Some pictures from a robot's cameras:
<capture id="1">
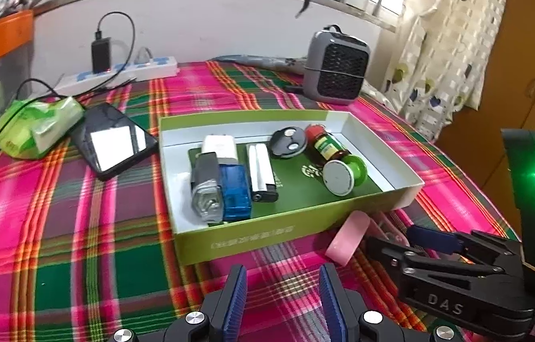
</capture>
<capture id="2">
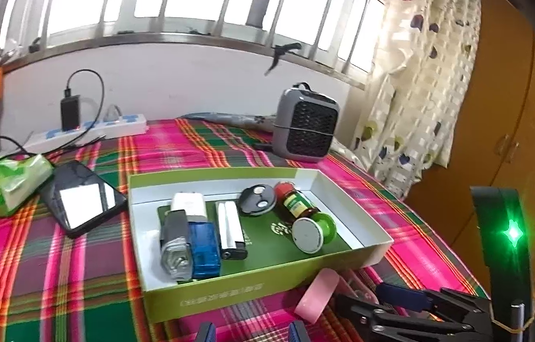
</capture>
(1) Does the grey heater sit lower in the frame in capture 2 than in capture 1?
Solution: yes
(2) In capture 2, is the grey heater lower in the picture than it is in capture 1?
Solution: yes
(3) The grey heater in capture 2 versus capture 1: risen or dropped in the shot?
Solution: dropped
